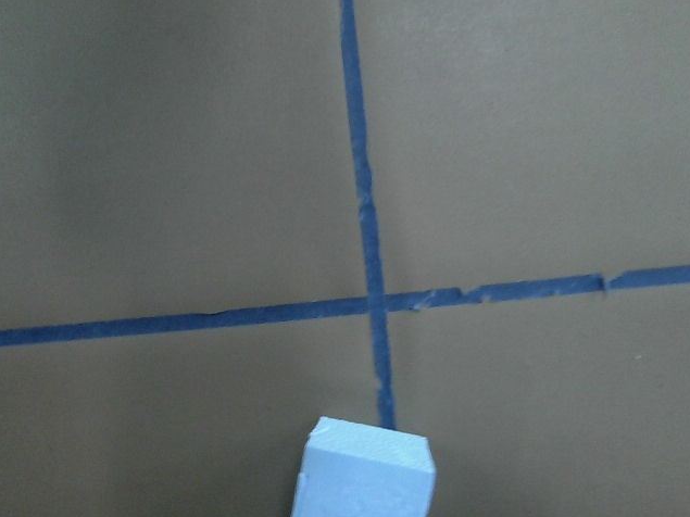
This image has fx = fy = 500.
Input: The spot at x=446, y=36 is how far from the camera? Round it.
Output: Estimated at 29 centimeters.
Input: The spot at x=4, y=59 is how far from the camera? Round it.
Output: Estimated at 31 centimeters.
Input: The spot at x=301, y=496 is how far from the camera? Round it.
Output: Estimated at 23 centimeters.
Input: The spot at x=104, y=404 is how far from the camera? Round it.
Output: Estimated at 29 centimeters.
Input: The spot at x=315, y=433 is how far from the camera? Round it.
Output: Estimated at 25 centimeters.
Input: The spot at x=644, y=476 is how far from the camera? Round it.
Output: Estimated at 27 centimeters.
